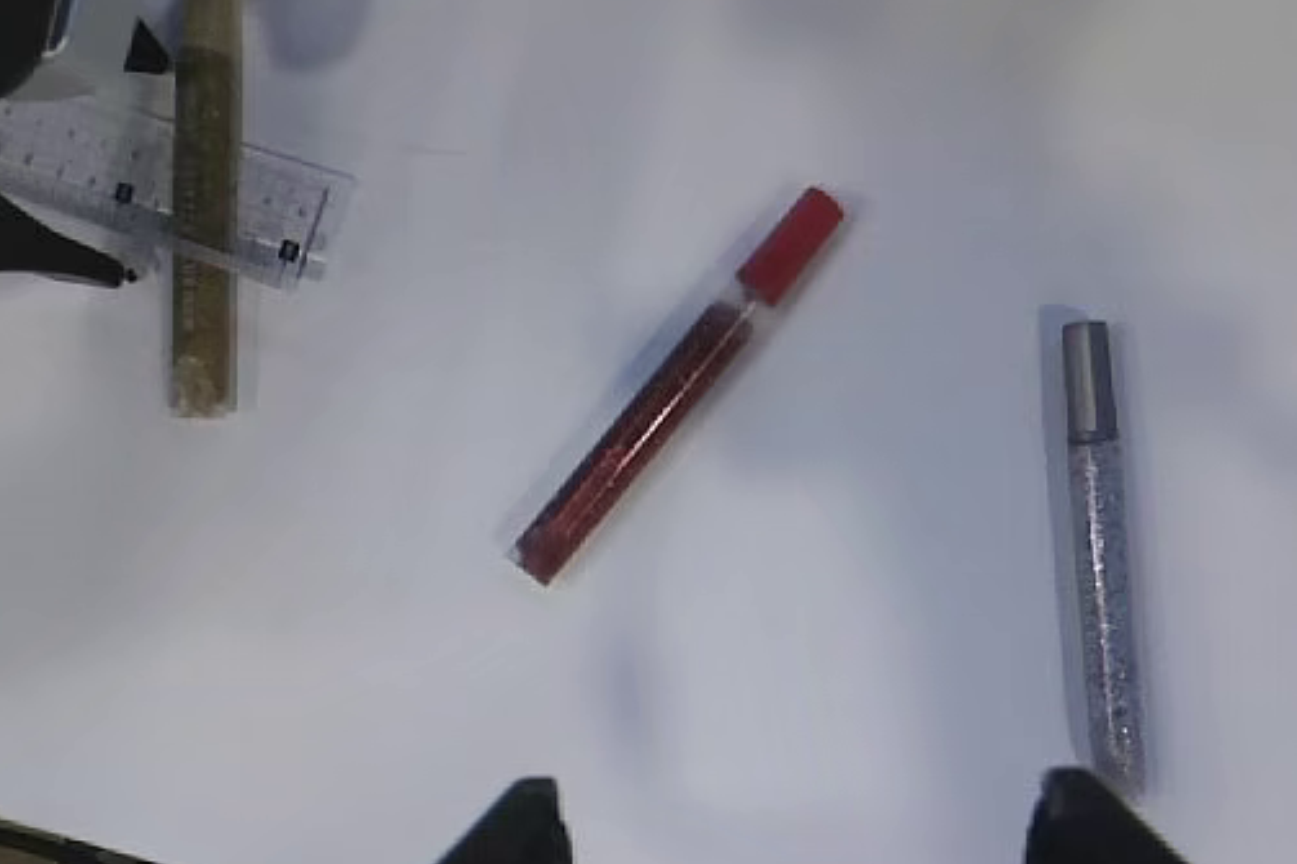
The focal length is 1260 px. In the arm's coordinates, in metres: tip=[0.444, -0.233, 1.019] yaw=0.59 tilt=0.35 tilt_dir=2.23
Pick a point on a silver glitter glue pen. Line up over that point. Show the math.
Silver glitter glue pen: at (1086, 349)
Spot straight below the gripper: (794, 570)
Offset right in the picture ≈ 0.079 m
Offset up in the picture ≈ 0.060 m
Picture right, in the arm's axes = (cos(yaw), sin(yaw)) = (cos(0.59), sin(0.59)) = (0.831, 0.556)
Picture up, in the arm's axes = (-sin(yaw), cos(yaw)) = (-0.556, 0.831)
Move = offset right × picture right + offset up × picture up = 0.079 × (0.831, 0.556) + 0.060 × (-0.556, 0.831) = (0.032, 0.094) m
Goal = tip + move = (0.444, -0.233) + (0.032, 0.094) = (0.476, -0.139) m
Distance to move = √(0.032² + 0.094²) = 0.099 m
Lined up already (within 0.02 m)? 0.099 ≥ 0.02, so no
